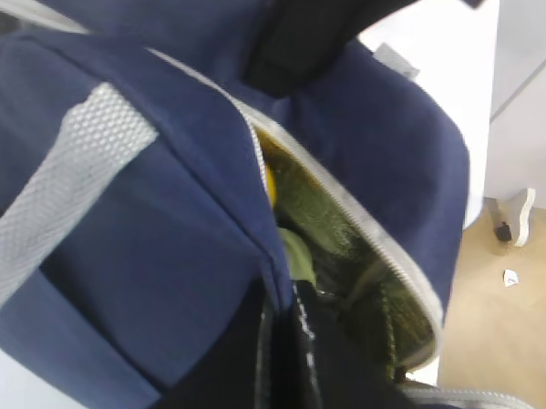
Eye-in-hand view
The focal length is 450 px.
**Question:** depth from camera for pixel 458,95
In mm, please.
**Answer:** It's about 500mm away.

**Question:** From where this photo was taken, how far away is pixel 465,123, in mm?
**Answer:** That's 479mm.

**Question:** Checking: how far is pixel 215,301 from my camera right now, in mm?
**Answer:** That's 115mm.

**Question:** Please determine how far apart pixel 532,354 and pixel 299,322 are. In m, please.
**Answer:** About 1.359m, straight-line.

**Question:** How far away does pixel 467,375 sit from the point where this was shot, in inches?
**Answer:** Close to 44.8in.

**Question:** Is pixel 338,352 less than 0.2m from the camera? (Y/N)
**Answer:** Y

